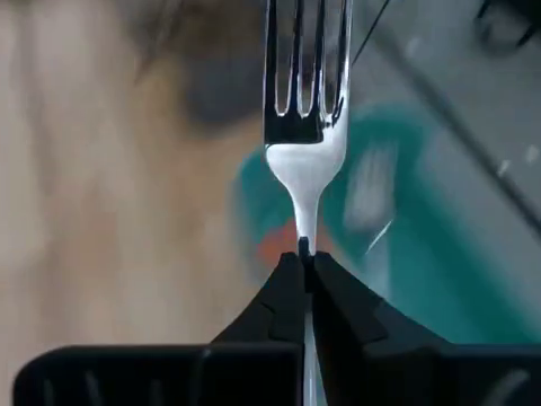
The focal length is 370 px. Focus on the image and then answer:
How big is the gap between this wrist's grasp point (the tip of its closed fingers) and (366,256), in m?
0.165

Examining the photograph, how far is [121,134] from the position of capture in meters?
0.290

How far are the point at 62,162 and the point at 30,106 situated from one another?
0.204 feet

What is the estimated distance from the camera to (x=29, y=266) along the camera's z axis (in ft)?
0.785

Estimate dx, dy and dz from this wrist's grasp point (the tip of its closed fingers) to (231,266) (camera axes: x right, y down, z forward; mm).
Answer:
(-39, 25, 144)

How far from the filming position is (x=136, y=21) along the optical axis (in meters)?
0.345

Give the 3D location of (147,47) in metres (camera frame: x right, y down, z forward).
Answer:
(-0.112, -0.140, 0.332)

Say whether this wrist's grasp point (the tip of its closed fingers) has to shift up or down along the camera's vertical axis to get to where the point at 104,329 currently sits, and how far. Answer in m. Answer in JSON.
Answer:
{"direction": "down", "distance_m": 0.060}

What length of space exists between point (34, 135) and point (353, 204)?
0.820 feet

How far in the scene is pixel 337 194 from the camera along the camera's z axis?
0.279 meters

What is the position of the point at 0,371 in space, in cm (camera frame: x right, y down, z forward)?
(-15.6, 9.8, 21.2)

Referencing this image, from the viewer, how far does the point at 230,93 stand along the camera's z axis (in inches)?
12.55

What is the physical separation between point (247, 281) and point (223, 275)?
0.017 m

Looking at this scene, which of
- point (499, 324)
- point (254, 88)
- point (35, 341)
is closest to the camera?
point (35, 341)

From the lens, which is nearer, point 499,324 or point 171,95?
point 499,324

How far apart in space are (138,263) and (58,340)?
0.064m

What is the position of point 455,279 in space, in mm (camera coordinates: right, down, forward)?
(134, 55, 259)

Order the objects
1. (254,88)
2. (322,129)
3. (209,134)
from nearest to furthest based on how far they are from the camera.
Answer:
1. (322,129)
2. (209,134)
3. (254,88)

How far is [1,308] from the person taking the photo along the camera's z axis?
0.227 m

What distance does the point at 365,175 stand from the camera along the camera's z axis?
280mm

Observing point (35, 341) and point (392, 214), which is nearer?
point (35, 341)

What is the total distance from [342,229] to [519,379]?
23.8 cm

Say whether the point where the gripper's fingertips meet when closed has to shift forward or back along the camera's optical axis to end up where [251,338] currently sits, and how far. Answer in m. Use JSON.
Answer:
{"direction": "back", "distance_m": 0.050}

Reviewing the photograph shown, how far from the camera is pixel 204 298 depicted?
0.242 meters

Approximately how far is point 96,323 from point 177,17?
0.279m

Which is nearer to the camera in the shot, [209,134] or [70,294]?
[70,294]

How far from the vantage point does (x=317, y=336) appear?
0.296 ft
